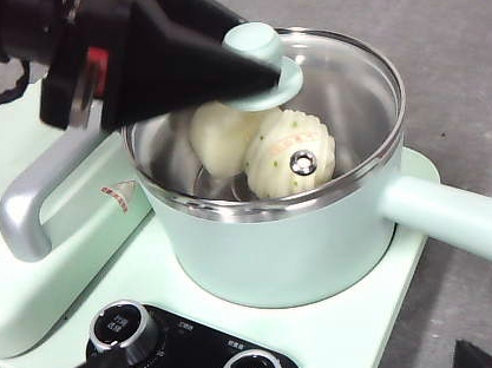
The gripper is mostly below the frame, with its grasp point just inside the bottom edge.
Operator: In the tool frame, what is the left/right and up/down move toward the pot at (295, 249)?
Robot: Right by 0.003 m, down by 0.037 m.
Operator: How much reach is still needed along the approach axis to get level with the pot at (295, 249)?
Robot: 0.154 m.
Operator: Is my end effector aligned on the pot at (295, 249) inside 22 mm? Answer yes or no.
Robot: No.
